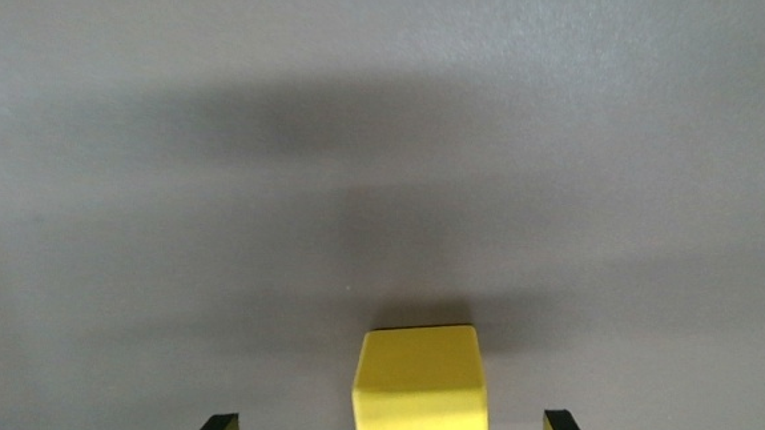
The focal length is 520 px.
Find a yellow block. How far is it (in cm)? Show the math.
Position in the image: (418, 390)
Endpoints: (356, 415), (486, 408)
Apparent size = √((486 - 356)² + (415 - 408)²) = 130 px
True size ≈ 4.8 cm
Distance from the camera = focal length × true size / apparent size = 520 × 4.8 / 130 = 19.2 cm
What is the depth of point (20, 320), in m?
0.23
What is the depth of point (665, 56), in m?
0.20
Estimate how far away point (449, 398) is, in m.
0.19
